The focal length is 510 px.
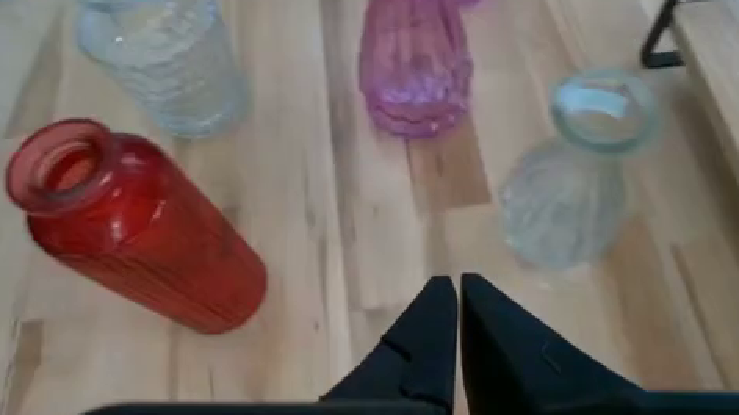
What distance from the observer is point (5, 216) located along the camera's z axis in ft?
1.055

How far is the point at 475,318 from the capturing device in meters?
0.082

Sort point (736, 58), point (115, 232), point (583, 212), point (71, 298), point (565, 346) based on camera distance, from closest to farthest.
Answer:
point (565, 346) < point (115, 232) < point (583, 212) < point (736, 58) < point (71, 298)

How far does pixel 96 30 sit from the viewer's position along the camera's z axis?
0.882ft

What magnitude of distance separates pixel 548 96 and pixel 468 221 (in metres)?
0.102

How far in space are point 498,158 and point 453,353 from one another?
0.792 feet

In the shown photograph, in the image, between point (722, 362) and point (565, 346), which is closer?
point (565, 346)

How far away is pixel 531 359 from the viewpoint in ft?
0.218

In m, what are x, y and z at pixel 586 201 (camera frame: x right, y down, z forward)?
(0.090, -0.003, 0.205)

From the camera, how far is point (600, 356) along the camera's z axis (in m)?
0.242

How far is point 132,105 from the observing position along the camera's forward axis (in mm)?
347

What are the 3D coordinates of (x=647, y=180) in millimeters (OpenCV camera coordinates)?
(160, -15, 280)

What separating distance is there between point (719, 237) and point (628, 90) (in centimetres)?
13.8

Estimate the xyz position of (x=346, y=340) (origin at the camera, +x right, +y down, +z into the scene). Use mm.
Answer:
(-11, 68, 261)

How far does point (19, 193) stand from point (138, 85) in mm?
133

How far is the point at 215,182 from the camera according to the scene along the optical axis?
31.3cm

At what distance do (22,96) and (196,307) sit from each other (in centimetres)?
23.9

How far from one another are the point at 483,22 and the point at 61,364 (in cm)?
32.4

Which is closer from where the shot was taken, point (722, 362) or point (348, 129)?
point (722, 362)

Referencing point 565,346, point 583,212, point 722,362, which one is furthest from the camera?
point 722,362

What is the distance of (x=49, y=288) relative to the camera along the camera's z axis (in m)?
0.294

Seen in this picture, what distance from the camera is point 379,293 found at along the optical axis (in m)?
0.270

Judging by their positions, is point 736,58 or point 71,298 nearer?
point 736,58
